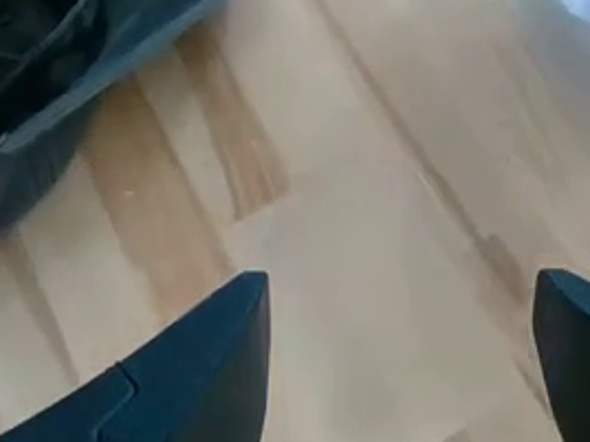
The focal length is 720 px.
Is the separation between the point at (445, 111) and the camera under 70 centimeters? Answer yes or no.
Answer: Yes
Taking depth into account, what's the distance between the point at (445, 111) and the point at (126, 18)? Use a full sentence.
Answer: The distance separating the point at (445, 111) and the point at (126, 18) is roughly 16.2 centimeters.
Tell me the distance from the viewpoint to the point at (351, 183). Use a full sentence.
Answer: The range from the camera to the point at (351, 183) is 33.1 centimeters.
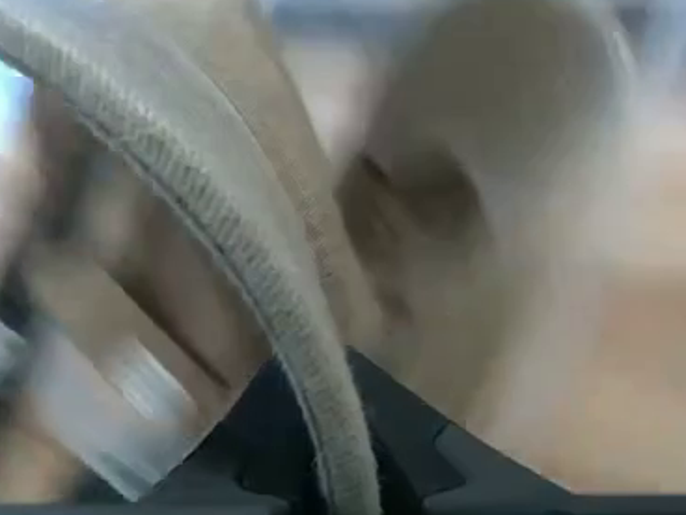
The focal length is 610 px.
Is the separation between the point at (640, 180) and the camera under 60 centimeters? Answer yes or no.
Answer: Yes
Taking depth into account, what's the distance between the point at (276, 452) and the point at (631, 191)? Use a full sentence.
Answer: The distance separating the point at (276, 452) and the point at (631, 191) is roughly 30.2 centimeters.
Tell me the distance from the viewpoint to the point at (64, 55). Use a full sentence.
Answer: The range from the camera to the point at (64, 55) is 5.9 centimeters.
